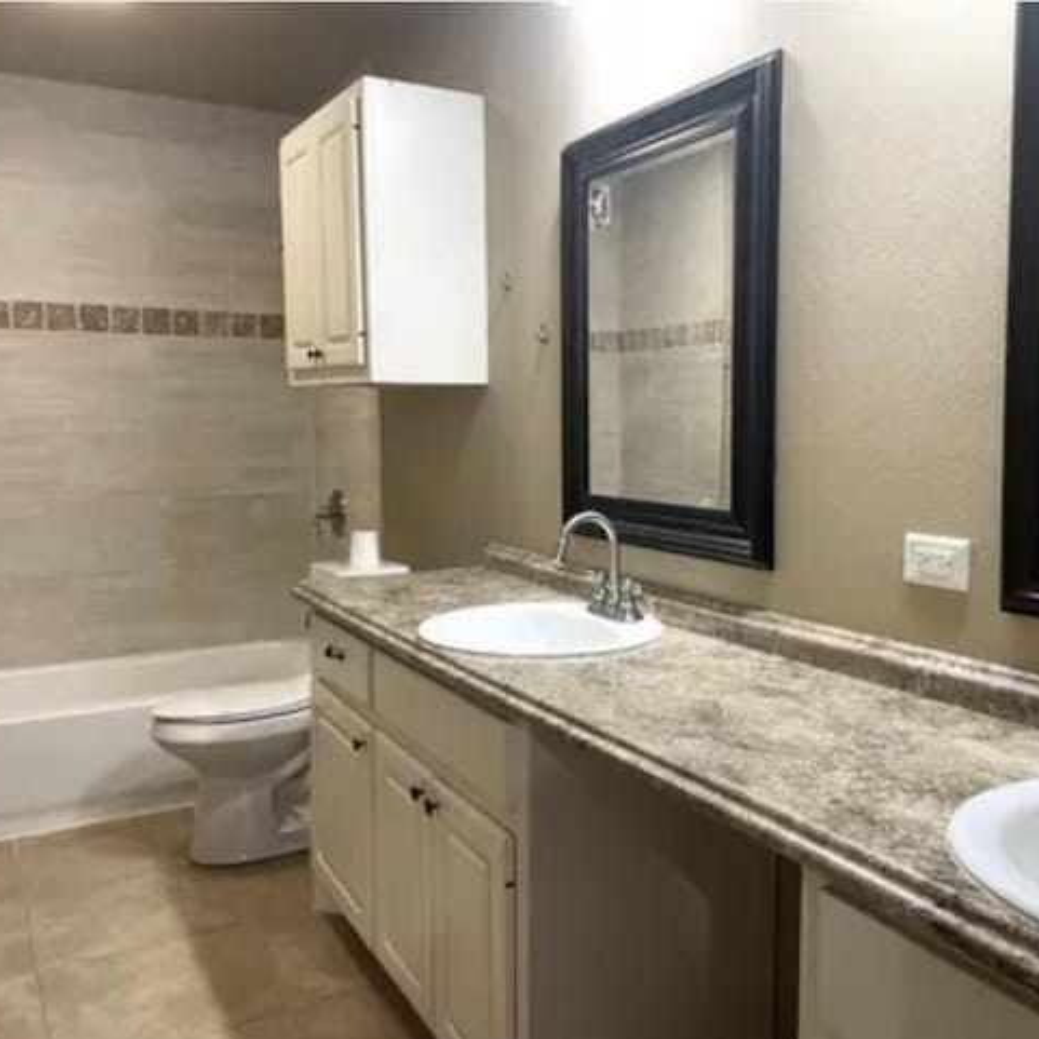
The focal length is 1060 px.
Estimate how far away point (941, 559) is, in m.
1.580
